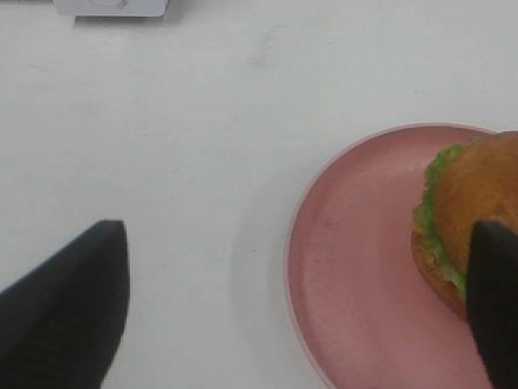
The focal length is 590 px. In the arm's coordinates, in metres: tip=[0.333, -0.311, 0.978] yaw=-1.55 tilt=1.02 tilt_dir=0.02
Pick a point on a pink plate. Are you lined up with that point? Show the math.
Pink plate: pixel (358, 260)
Spot straight below the gripper: below the image
Error right in the image ~ 0.041 m
Error up in the image ~ 0.103 m
Image right, in the arm's axes = (cos(yaw), sin(yaw)) = (cos(-1.55), sin(-1.55)) = (0.021, -1.000)
Image up, in the arm's axes = (-sin(yaw), cos(yaw)) = (1.000, 0.021)
Move = error right * image right + error up * image up = 0.041 * (0.021, -1.000) + 0.103 * (1.000, 0.021) = (0.104, -0.039) m
Target = tip + move = (0.333, -0.311) + (0.104, -0.039) = (0.437, -0.350) m
Length of the move = sqrt(0.104**2 + (-0.039)**2) = 0.111 m
Lined up (within 0.02 m)? 0.111 >= 0.02, so no
